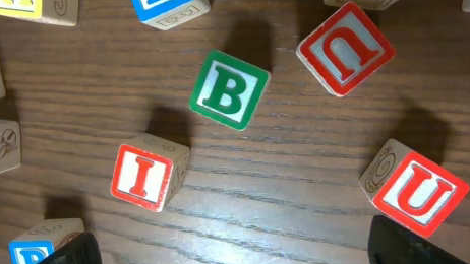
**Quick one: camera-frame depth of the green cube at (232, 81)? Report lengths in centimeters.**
15.2 centimeters

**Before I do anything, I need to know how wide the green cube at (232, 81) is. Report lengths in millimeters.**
30 millimeters

